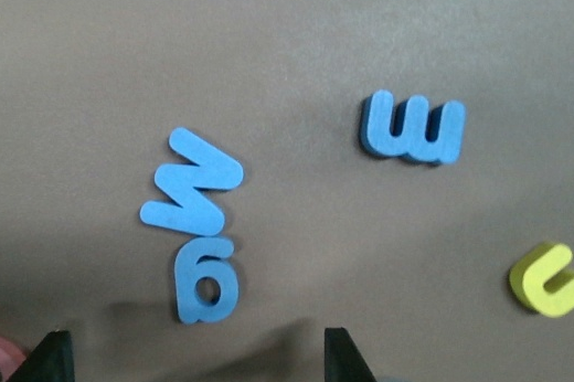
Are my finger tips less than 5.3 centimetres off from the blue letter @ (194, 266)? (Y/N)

Y.

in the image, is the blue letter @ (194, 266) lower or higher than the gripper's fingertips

Higher.

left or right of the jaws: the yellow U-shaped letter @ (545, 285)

Right.

